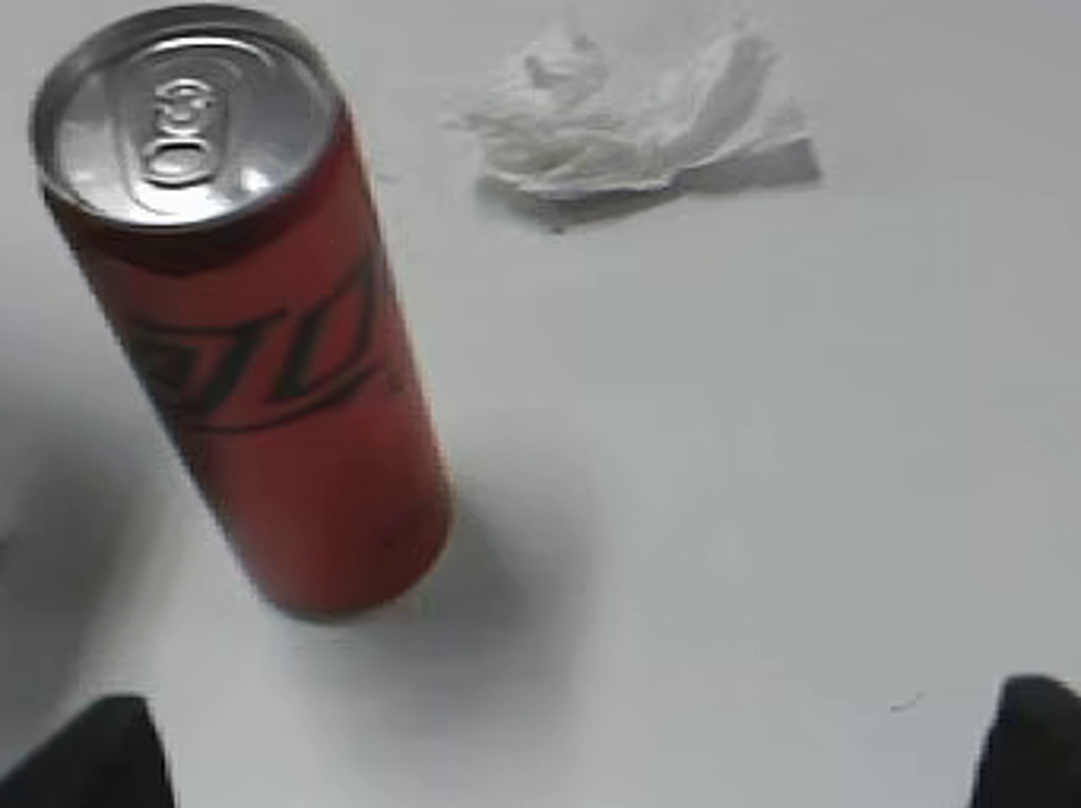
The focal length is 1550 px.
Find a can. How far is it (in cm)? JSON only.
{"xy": [286, 375], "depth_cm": 30.1}
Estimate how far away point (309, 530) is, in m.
0.349
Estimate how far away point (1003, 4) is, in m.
0.486
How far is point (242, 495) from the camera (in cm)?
33.7
